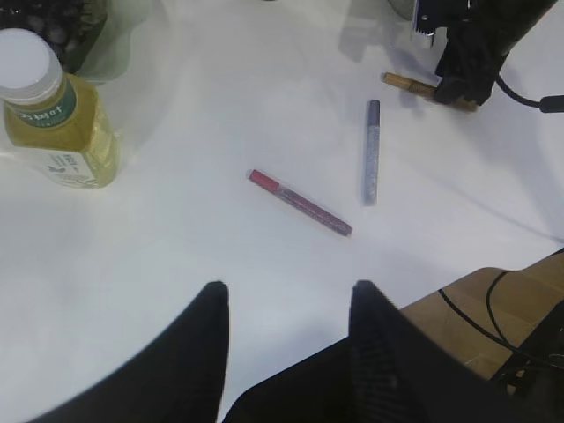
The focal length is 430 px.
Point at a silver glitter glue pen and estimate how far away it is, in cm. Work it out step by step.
Position in the image: (373, 134)
Edge pixels: (368, 205), (374, 101)
Apparent size = √((374 − 368)² + (205 − 101)²) = 104 px
True size ≈ 12.8 cm
Depth = focal length × true size / apparent size = 430 × 12.8 / 104 = 52.9 cm
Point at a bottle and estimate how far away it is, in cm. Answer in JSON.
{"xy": [59, 131], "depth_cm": 30.7}
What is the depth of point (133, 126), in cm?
46.2
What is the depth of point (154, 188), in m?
0.454
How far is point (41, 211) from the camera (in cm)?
42.4
